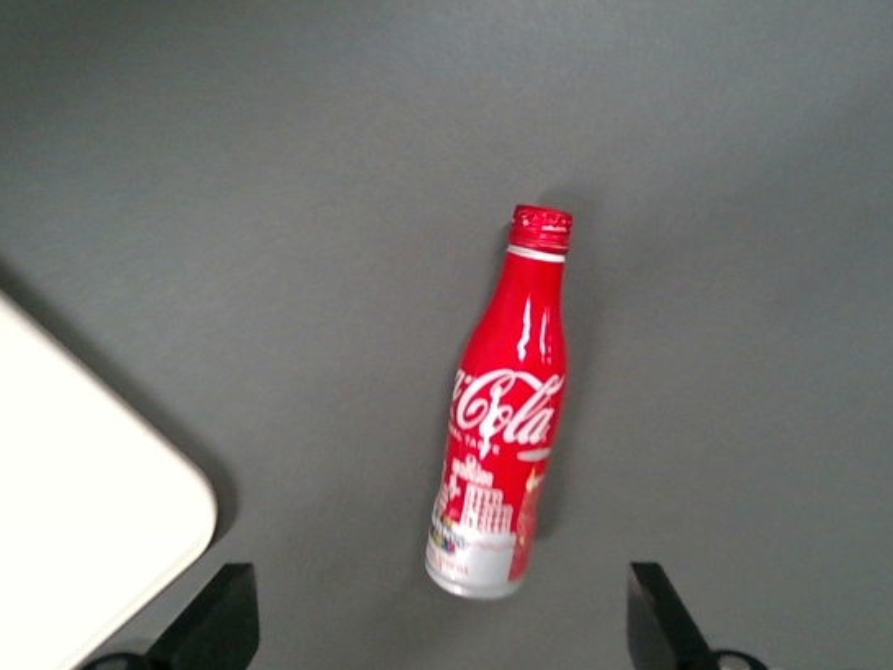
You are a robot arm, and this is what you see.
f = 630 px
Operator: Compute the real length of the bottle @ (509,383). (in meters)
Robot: 0.180
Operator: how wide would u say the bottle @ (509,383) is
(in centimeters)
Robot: 4.8
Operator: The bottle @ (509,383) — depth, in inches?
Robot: 10.6
